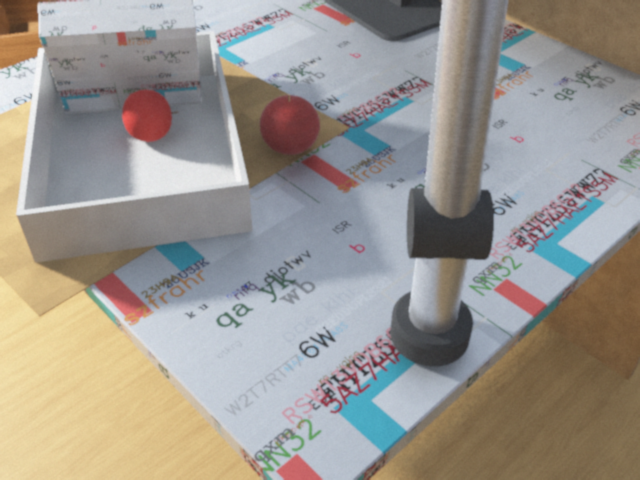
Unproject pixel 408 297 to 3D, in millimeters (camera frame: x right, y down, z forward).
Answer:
(94, 61, 767)

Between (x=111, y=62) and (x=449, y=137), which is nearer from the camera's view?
(x=449, y=137)

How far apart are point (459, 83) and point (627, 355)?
1.109 meters

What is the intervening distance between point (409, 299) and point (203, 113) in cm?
48.0

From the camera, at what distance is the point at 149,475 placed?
53.15 inches

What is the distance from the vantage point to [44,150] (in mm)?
965

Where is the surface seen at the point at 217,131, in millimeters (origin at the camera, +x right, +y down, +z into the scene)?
(-148, -157, 1039)

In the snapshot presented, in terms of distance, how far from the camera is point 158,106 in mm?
977

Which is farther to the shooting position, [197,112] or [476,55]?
[197,112]

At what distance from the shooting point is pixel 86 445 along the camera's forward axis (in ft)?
4.578

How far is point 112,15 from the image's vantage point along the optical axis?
3.085ft

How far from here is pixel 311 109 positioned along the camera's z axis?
968 millimetres

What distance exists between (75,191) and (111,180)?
1.89 inches

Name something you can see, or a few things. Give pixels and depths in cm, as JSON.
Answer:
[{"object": "box", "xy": [120, 51], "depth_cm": 96.2}]

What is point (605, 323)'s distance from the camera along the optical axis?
147.7cm

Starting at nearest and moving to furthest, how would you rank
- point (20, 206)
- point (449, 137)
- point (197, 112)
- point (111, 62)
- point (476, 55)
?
point (476, 55), point (449, 137), point (20, 206), point (111, 62), point (197, 112)

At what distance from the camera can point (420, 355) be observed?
0.731 metres

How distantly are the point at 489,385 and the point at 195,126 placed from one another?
0.841 meters
